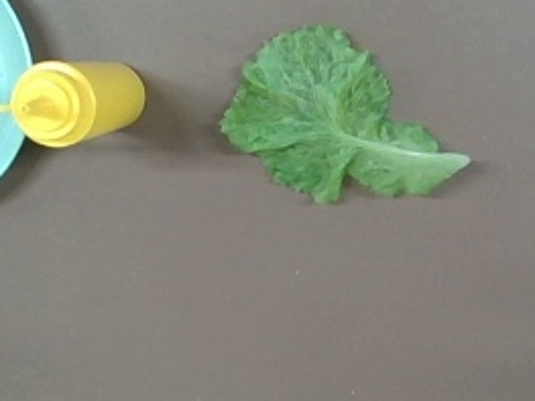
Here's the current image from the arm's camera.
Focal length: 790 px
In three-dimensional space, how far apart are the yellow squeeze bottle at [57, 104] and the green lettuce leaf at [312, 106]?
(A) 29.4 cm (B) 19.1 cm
B
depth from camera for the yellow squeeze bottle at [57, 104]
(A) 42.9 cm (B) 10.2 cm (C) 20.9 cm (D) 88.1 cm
A
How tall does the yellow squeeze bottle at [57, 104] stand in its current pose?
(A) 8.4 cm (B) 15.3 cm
B
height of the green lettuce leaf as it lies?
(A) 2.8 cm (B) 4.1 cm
A
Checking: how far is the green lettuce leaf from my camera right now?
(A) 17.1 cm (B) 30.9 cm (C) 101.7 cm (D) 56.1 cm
D
